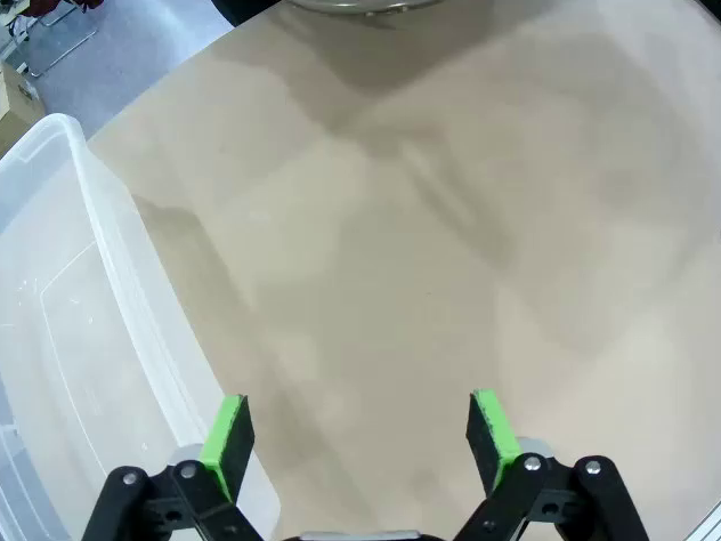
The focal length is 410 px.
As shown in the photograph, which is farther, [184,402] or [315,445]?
[315,445]

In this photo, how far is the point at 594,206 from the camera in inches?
10.17

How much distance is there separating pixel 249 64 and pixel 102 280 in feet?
0.718

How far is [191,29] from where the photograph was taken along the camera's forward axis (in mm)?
1457

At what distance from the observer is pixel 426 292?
0.261m

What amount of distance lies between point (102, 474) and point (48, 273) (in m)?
0.184

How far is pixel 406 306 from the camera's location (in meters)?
0.261

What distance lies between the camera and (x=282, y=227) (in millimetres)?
281

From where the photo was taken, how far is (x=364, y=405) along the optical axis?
252mm

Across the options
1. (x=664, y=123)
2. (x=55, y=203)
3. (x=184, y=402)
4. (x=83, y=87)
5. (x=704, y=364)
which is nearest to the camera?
(x=184, y=402)

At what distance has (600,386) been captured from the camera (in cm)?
23.6

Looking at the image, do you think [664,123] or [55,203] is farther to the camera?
[55,203]

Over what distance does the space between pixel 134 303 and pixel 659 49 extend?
1.537ft

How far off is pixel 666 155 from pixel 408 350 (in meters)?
0.260

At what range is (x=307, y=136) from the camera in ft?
0.960

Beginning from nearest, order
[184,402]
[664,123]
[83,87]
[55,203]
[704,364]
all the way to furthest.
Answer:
[184,402]
[704,364]
[664,123]
[55,203]
[83,87]

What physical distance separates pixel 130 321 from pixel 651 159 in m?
0.368

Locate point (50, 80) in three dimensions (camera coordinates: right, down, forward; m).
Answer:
(-1.634, -1.005, 1.553)

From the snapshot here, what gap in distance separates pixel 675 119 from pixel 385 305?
298 mm

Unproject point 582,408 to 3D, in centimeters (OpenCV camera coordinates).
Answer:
(14.7, 9.1, 23.5)

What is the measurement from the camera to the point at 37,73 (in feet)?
5.235

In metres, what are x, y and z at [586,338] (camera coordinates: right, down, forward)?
(0.151, 0.045, 0.243)

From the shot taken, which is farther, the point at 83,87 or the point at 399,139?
the point at 83,87
